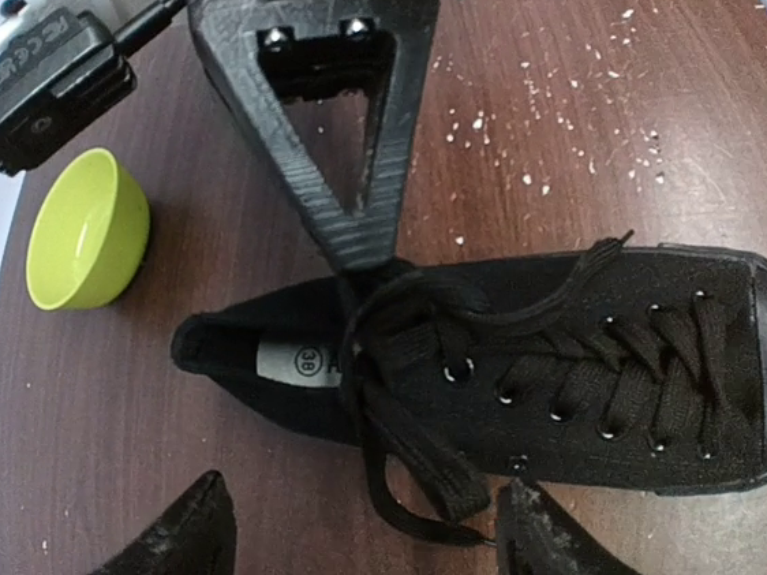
With a reach of 20 cm from the fingertips, would the gripper be able to touch the green bowl at (92, 227) without moving the arm?
=> No.
Does moving the green bowl at (92, 227) to where the shoe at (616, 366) is mean moving it farther from the camera or closer to the camera?
=> Closer.
In terms of the image's left and right, which way does the green bowl at (92, 227) go to reach the shoe?
=> Right.
which way vertically in the image should the gripper go to move toward the shoe, down or up?
=> Up.
